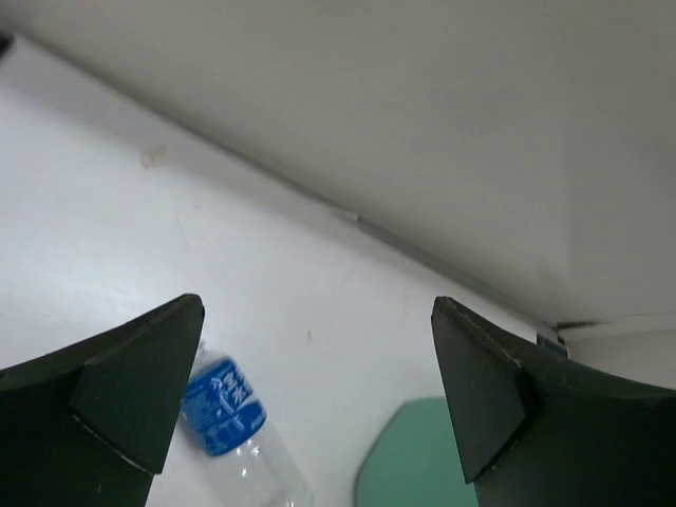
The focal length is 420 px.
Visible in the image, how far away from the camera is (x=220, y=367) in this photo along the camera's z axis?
0.370 metres

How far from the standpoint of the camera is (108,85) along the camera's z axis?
16.93 inches

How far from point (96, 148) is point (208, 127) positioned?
0.122m

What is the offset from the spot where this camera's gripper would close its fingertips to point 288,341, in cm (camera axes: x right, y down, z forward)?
(-4.2, 8.0, 32.8)

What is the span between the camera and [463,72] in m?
0.356

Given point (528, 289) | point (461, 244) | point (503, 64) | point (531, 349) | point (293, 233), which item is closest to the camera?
point (531, 349)

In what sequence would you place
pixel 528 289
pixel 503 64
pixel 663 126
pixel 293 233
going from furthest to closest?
pixel 528 289, pixel 293 233, pixel 663 126, pixel 503 64

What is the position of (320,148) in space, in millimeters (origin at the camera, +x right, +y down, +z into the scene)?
(-11, -126, 479)

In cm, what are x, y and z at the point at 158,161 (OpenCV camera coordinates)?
(-18.2, -10.3, 44.0)

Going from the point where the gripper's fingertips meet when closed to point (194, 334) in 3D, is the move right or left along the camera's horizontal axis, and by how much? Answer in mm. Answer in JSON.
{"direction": "left", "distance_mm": 42}

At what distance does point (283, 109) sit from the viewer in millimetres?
433

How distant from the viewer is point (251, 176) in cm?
50.1

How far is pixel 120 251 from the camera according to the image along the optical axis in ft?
1.302

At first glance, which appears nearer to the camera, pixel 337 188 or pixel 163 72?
pixel 163 72

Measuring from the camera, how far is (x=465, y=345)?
113mm

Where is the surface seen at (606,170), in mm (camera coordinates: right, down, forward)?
(293, -92, 434)

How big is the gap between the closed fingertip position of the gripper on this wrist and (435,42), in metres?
0.282

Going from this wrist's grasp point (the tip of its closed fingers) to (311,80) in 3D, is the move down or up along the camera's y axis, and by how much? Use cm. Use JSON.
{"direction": "up", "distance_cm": 18.4}

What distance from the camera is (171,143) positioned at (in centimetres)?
45.3

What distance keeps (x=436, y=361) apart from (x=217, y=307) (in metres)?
0.339

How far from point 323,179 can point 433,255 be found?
0.237 m

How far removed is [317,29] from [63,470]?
13.89 inches

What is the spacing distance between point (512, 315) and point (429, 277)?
0.222 meters

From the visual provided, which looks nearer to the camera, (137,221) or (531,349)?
(531,349)

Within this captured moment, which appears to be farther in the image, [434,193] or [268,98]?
[434,193]

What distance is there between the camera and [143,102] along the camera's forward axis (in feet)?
1.481

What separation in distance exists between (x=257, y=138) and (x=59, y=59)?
0.676 ft
